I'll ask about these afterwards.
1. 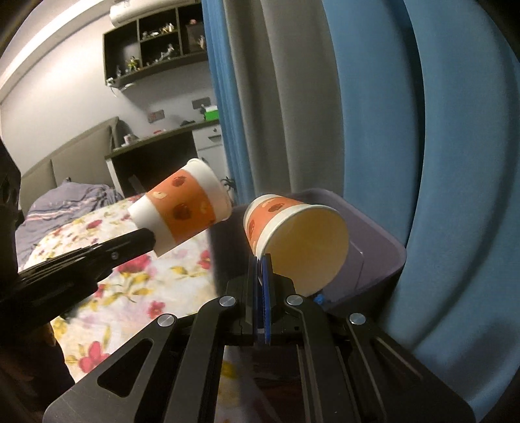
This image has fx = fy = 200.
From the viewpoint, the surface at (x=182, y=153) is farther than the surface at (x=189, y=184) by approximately 1.26 m.
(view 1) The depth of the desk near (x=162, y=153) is 1.45 m.
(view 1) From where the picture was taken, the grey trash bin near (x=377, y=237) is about 0.24 m away.
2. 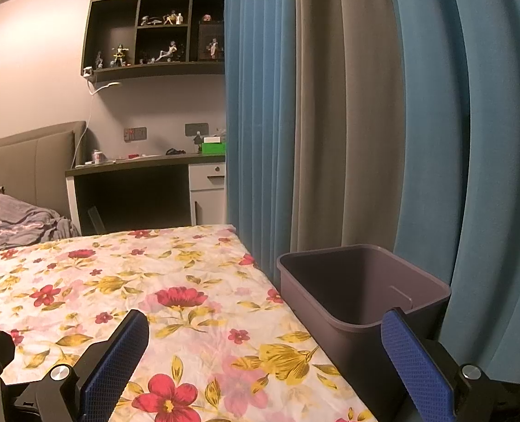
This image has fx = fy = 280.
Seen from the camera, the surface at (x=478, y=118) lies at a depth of 0.28 m.
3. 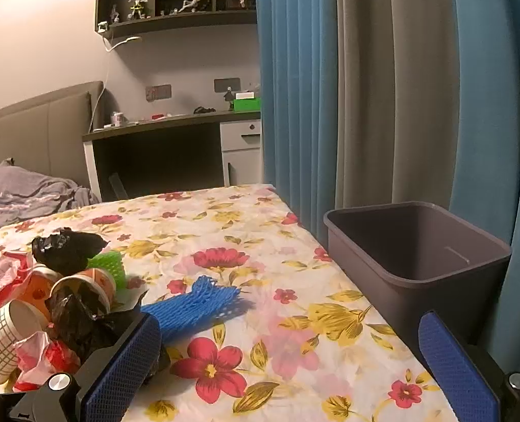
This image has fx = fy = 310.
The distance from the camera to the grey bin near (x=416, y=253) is 0.55 m.
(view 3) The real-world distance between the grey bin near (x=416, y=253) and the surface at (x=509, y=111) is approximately 0.33 m.
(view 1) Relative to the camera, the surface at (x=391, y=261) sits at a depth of 0.22 m.
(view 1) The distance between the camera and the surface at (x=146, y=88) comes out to 1.42 m.
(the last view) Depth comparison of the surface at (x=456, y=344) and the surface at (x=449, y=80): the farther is the surface at (x=449, y=80).
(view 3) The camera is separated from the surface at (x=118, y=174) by 1.75 m.
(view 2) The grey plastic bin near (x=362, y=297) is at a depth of 0.56 m.
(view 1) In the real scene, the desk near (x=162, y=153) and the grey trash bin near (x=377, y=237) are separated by 1.62 m, point to point.
